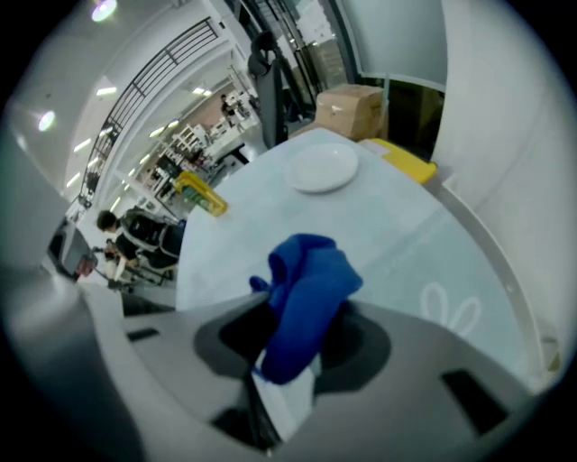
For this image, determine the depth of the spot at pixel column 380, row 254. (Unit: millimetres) 162 millimetres.
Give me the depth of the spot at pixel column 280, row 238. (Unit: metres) 0.237 metres.
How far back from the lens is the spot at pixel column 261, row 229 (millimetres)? 267 millimetres.
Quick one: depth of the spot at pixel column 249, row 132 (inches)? 138.3 inches.
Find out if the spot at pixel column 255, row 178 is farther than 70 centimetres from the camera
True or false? False.
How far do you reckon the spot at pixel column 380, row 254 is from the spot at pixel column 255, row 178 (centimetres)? 36.5 centimetres.
